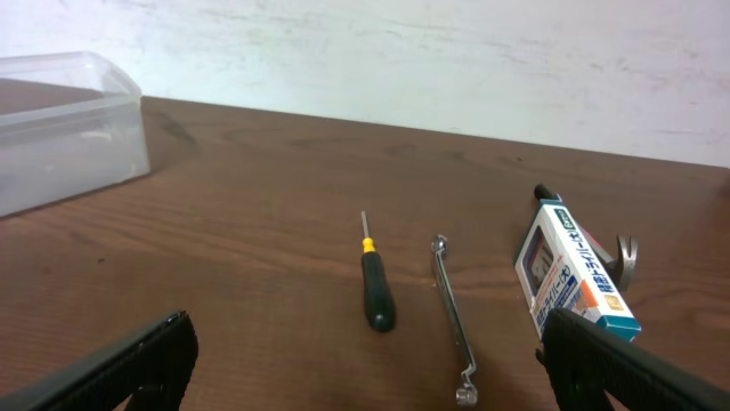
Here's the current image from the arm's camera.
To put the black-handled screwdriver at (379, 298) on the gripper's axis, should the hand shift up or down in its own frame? down
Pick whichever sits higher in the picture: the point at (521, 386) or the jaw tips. the jaw tips
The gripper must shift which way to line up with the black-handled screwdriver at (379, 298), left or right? right
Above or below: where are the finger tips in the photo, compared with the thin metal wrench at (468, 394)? above
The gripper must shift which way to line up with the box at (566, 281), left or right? right
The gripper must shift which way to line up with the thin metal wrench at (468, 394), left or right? right
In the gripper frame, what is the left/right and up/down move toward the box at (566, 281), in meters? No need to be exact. right: 0.15, down: 0.09
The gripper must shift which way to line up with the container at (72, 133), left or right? left
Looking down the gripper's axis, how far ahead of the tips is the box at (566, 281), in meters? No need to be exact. 0.15
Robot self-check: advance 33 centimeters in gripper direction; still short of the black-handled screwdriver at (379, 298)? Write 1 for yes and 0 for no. 0
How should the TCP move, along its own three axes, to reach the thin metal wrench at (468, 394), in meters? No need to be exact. right: 0.07, down: 0.15, forward: 0.10
